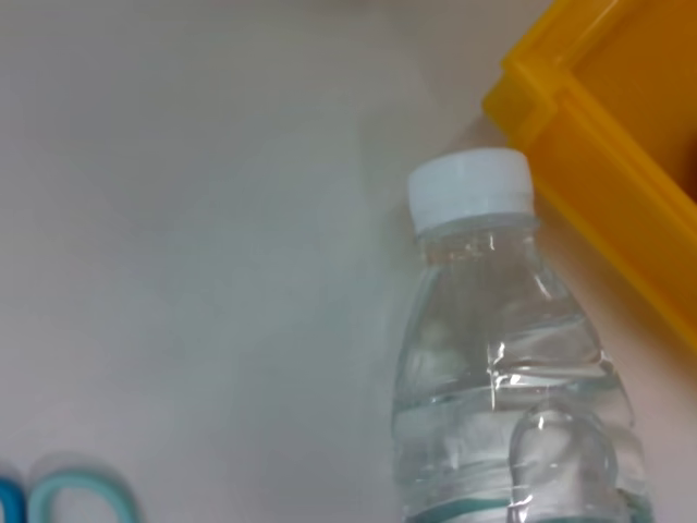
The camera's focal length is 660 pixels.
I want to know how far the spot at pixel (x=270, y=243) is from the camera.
Roughly 19.6 cm from the viewpoint.

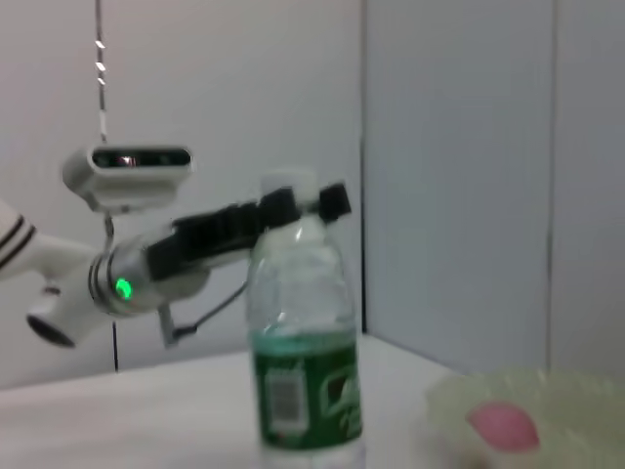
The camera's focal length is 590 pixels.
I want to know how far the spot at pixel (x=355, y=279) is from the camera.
Roughly 102.2 cm from the viewpoint.

